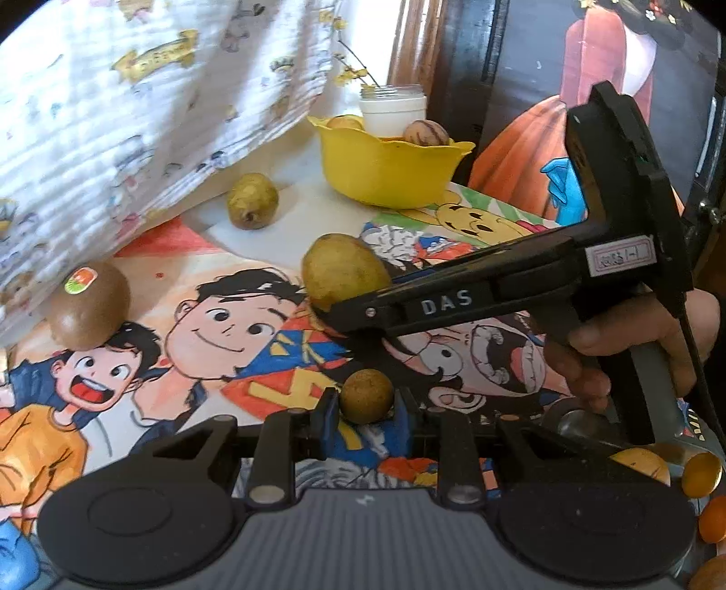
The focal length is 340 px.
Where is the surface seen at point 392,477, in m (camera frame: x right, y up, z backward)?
(0.012, -0.076, -0.143)

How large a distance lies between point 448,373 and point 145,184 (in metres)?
0.246

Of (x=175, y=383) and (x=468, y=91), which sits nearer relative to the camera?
(x=175, y=383)

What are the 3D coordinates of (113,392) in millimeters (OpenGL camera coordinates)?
(-143, -44, -147)

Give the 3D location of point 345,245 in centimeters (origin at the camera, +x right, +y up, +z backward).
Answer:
(-1.3, 4.4, -21.0)

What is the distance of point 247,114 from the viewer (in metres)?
0.264

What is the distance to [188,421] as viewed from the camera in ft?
0.448

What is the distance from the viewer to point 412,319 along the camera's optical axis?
0.515 ft

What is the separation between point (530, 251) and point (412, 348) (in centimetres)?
11.3

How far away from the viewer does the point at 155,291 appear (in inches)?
8.65

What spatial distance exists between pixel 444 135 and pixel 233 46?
23.9cm

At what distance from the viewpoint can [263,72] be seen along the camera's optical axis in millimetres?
254

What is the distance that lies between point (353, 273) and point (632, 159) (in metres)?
0.165

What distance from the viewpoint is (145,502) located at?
0.159 feet

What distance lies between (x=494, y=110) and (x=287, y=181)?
513 mm

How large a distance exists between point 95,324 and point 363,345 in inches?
6.71

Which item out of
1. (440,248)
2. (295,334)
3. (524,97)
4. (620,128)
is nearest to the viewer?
(620,128)

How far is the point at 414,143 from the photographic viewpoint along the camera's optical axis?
330 mm

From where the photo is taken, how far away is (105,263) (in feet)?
0.539

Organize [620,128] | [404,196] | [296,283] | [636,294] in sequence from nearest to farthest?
1. [620,128]
2. [636,294]
3. [296,283]
4. [404,196]

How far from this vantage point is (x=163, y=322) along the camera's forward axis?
198mm

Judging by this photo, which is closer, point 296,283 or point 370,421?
point 370,421

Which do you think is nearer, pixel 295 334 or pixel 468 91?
pixel 295 334
